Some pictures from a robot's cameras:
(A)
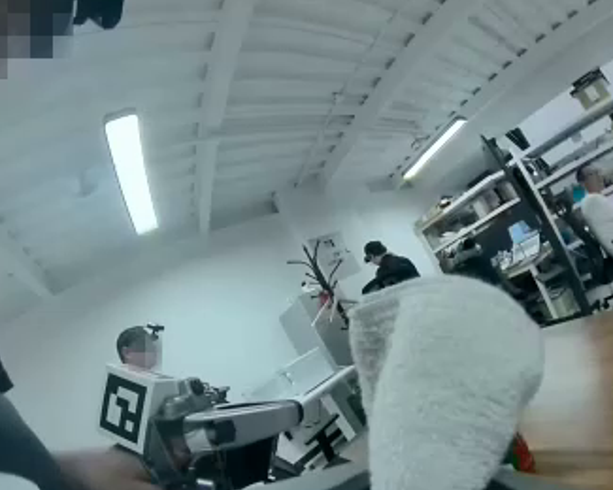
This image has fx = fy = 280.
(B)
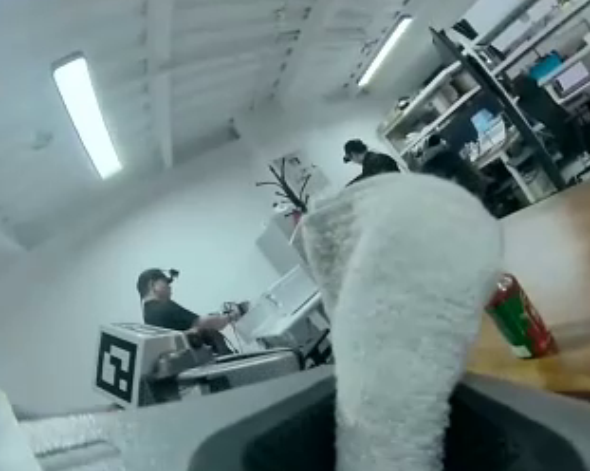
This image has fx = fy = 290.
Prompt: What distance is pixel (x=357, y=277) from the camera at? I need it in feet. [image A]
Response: approximately 11.3 feet

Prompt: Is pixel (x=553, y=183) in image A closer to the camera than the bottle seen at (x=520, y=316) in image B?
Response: no

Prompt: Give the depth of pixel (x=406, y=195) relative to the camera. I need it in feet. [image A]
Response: approximately 14.8 feet

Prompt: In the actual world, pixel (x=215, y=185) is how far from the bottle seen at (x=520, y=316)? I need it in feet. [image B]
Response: approximately 10.7 feet

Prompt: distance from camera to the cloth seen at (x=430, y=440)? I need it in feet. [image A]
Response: approximately 0.2 feet

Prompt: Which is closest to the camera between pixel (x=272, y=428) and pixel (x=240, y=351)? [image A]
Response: pixel (x=272, y=428)

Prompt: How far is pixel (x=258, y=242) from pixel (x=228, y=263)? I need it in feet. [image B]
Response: approximately 1.2 feet

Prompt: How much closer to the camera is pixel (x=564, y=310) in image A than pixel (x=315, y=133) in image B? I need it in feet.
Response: 5.6 feet

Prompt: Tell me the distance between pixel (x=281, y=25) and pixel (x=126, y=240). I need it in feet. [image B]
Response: approximately 8.3 feet

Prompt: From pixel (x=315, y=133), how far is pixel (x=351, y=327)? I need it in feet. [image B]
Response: approximately 12.9 feet

